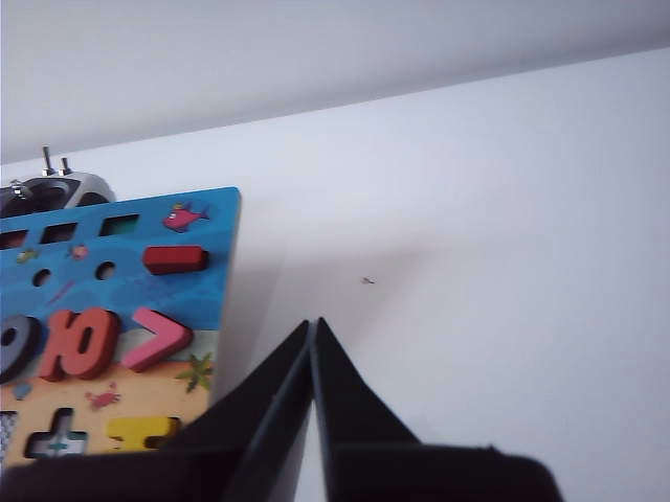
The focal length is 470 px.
What distance separates point x=576, y=395 from the camera? A rough figure will do. -> 8 inches
What's the distance from my viewpoint to point x=452, y=140? A rough figure will do. -> 17 inches
What depth would a depth sensor at the camera report for point x=570, y=268? A rough figure will do. -> 11 inches
Range to point x=631, y=380? A rough figure will do. -> 8 inches
is point x=31, y=333 nearer to camera compared to point x=263, y=24
Reply YES or NO. -> YES
